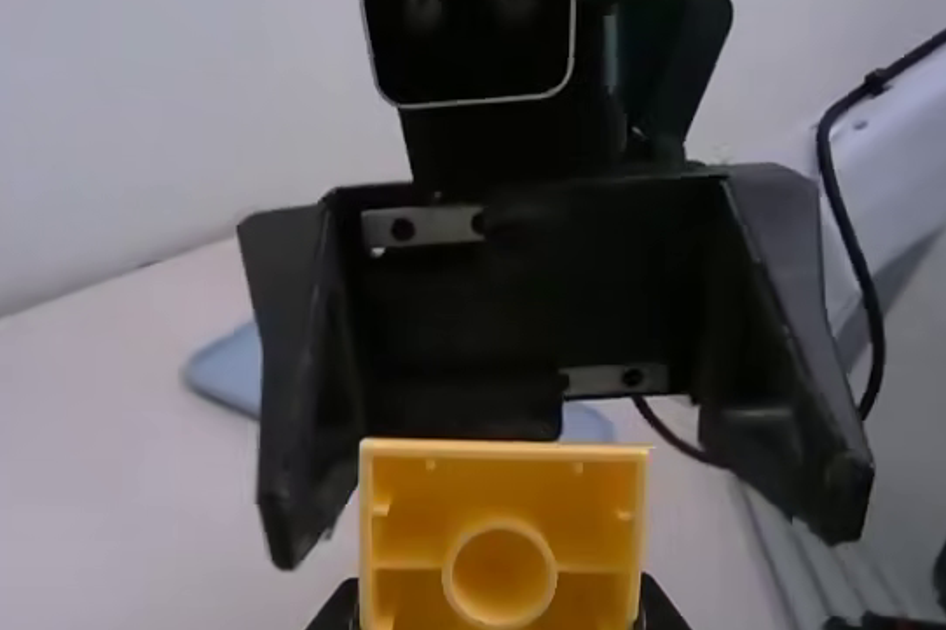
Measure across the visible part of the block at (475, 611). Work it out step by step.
Real size ≈ 3.2 cm
Edge pixels: (362, 611), (636, 611)
Size in pixels = 636 − 362 = 274 px
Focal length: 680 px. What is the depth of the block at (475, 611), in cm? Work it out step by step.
Distance from the camera = focal length × real size ÷ size in pixels = 680 × 3.2 ÷ 274 = 7.9 cm
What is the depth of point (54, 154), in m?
0.552
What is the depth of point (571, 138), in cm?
16.2
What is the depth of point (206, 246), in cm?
83.3
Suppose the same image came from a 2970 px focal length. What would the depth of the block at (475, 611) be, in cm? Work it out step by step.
Distance from the camera = focal length × real size ÷ size in pixels = 2970 × 3.2 ÷ 274 = 34.7 cm
